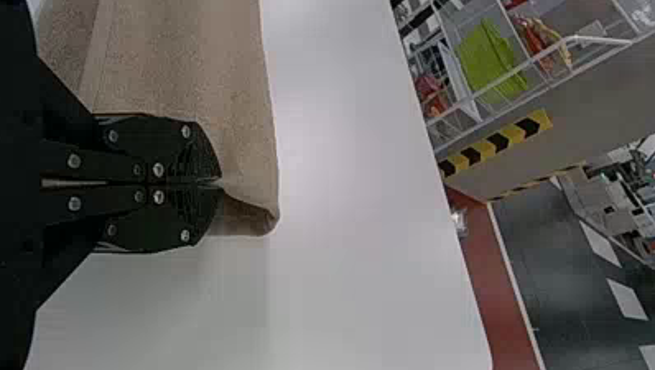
How long would a straight line from the spot at pixel <246, 232> to the spot at pixel <645, 319> be?
A) 27.3 ft
B) 11.3 ft
C) 17.5 ft
A) 27.3 ft
How long would a straight line from the spot at pixel <593, 359> to the spot at pixel <520, 150> be?
A) 8.2 ft
B) 2.5 ft
C) 4.6 ft
D) 1.4 ft
A) 8.2 ft
How long would a straight line from the spot at pixel <111, 328> to the spot at pixel <300, 273> be?
A) 0.5 ft
B) 0.7 ft
C) 0.3 ft
D) 0.2 ft
A) 0.5 ft
Can you tell me whether the spot at pixel <246, 232> or the spot at pixel <491, 282> is closer to the camera?
A) the spot at pixel <246, 232>
B) the spot at pixel <491, 282>
A) the spot at pixel <246, 232>
whats closer to the camera the spot at pixel <300, 273> or the spot at pixel <645, 319>
A) the spot at pixel <300, 273>
B) the spot at pixel <645, 319>
A) the spot at pixel <300, 273>
What's the depth of the spot at pixel <520, 150> in this frame?
A) 7.4 ft
B) 3.6 ft
C) 5.1 ft
A) 7.4 ft
